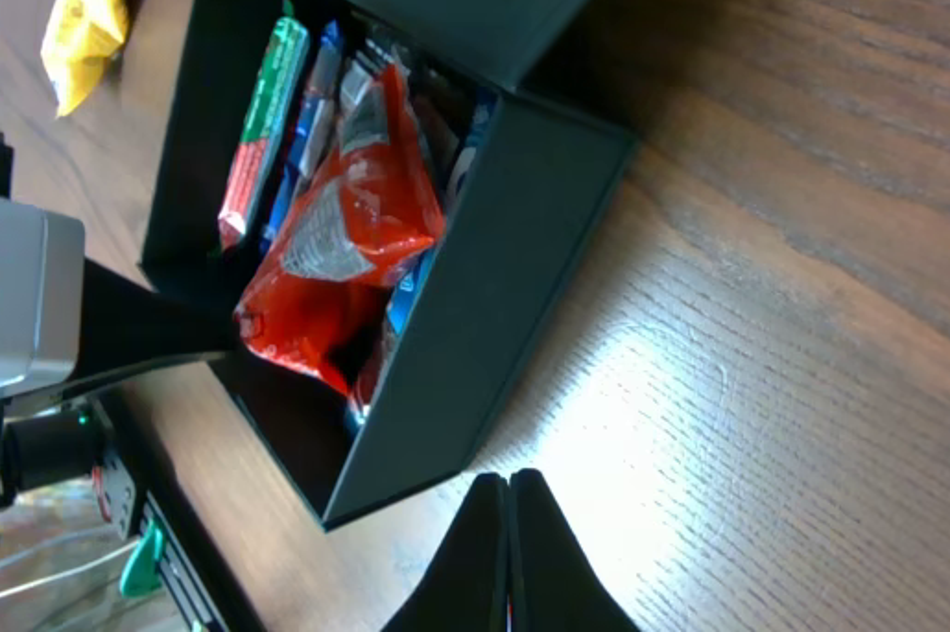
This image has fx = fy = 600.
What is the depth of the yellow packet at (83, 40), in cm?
53.3
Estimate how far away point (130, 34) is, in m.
0.503
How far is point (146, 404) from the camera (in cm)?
53.4
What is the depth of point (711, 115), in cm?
20.8
